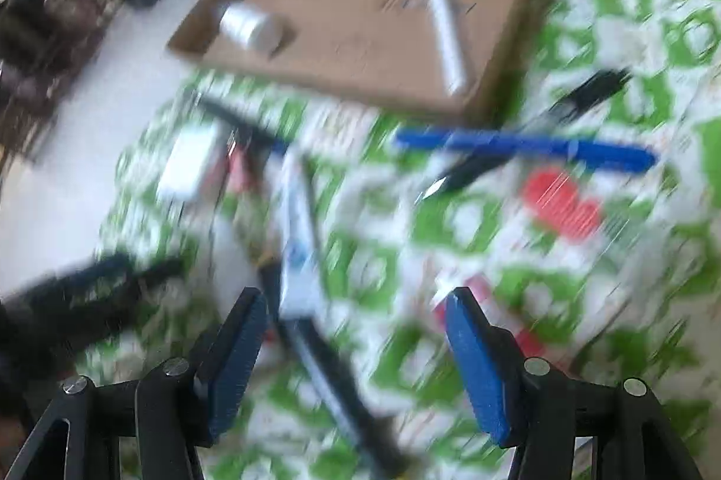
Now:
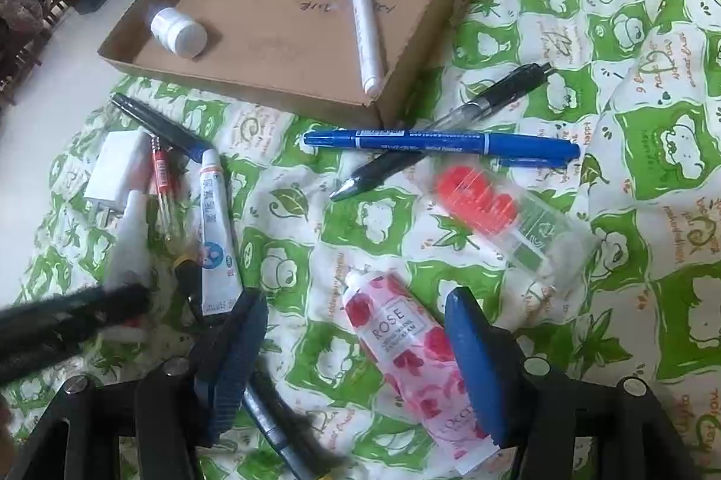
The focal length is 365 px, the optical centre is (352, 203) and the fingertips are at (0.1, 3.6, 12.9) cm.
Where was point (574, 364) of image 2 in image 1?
[650, 370]
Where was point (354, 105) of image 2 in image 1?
[442, 104]
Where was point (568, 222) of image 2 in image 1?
[647, 229]
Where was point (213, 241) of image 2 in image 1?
[296, 240]
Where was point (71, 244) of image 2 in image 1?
[142, 238]
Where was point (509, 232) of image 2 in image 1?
[593, 239]
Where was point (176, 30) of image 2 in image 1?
[250, 25]
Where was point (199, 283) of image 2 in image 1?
[280, 283]
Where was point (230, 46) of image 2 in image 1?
[307, 42]
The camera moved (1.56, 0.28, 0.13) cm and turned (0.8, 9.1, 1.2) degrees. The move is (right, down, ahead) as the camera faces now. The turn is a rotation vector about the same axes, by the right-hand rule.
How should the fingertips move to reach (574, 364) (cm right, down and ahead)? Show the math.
Same point in image 1: (650, 370)
Lens distortion: too large to triangulate
Depth by eye ≈ 11.1 cm
Right of the camera ≈ 8.5 cm
Down from the camera ≈ 6.2 cm
From the fingertips = (right, down, depth) − fingertips = (8.5, 6.2, 11.1) − (0.1, 3.6, 12.9) = (8.4, 2.6, -1.8) cm
Between the fingers? no
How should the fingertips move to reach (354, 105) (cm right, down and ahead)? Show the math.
Same point in image 1: (442, 104)
Lens distortion: too large to triangulate
Depth by eye ≈ 16.1 cm
Right of the camera ≈ 0.1 cm
Down from the camera ≈ -4.5 cm
From the fingertips = (right, down, depth) − fingertips = (0.1, -4.5, 16.1) − (0.1, 3.6, 12.9) = (0.0, -8.1, 3.2) cm
Between the fingers? no
